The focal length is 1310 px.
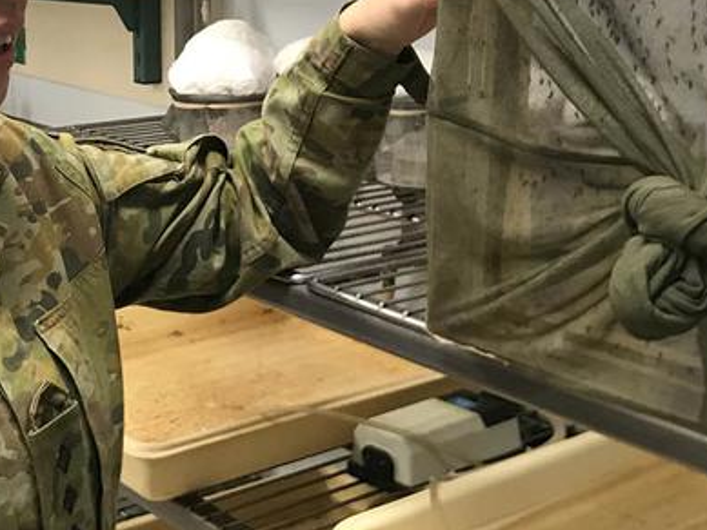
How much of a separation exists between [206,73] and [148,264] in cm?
32

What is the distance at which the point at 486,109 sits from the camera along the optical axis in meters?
1.00

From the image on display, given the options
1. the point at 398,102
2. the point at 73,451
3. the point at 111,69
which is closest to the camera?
the point at 73,451

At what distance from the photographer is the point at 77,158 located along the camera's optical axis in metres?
1.26

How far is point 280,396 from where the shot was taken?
173 centimetres

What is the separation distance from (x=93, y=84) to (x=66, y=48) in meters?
0.12

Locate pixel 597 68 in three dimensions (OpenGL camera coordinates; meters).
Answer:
(0.16, 0.13, -0.90)

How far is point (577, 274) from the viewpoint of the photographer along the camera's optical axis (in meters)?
0.96

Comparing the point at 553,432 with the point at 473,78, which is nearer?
the point at 473,78

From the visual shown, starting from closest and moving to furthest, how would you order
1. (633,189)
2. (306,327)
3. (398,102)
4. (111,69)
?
(633,189)
(398,102)
(306,327)
(111,69)

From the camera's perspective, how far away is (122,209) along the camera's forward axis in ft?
4.17

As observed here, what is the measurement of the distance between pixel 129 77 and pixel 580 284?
1540mm

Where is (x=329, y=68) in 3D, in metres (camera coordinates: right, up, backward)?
(-0.02, 0.18, -1.23)

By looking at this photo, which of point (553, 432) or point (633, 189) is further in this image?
point (553, 432)

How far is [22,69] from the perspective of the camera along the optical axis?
2.70m

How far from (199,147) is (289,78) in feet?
0.46

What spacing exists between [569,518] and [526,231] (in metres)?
0.50

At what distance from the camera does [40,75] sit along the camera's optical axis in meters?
2.62

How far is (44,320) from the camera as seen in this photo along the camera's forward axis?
108cm

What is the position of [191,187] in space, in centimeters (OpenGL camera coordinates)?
(-16, 8, -129)

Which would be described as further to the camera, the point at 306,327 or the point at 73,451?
the point at 306,327

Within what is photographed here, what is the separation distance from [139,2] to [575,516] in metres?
1.20

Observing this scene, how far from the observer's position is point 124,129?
1956mm
